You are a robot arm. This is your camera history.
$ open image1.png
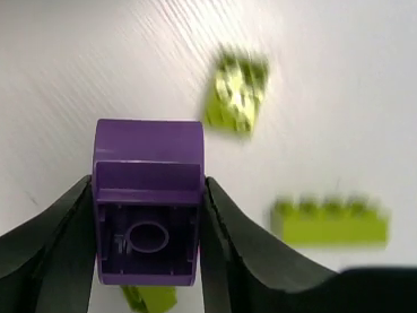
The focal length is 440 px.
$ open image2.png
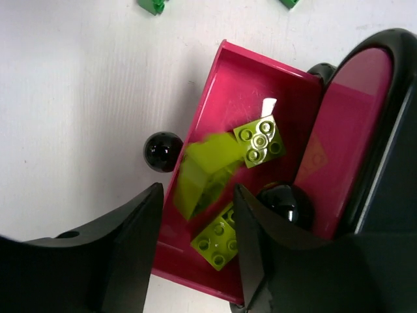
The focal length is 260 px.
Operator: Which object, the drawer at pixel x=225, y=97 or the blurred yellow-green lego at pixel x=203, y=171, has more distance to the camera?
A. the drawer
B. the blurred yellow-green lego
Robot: A. the drawer
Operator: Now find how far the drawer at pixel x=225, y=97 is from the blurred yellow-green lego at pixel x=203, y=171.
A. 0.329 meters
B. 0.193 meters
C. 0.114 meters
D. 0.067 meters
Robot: D. 0.067 meters
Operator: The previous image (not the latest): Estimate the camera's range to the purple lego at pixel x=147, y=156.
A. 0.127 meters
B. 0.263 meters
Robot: A. 0.127 meters
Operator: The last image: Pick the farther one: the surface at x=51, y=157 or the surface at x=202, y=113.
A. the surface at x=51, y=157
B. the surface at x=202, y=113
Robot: A. the surface at x=51, y=157
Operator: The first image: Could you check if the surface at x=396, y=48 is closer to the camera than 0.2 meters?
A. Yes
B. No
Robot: B. No
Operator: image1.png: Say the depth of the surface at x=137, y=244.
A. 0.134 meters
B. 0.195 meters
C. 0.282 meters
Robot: A. 0.134 meters
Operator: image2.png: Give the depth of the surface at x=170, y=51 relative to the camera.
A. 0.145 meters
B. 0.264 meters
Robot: B. 0.264 meters
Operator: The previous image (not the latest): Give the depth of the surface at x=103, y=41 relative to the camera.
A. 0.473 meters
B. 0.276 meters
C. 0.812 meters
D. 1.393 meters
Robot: B. 0.276 meters
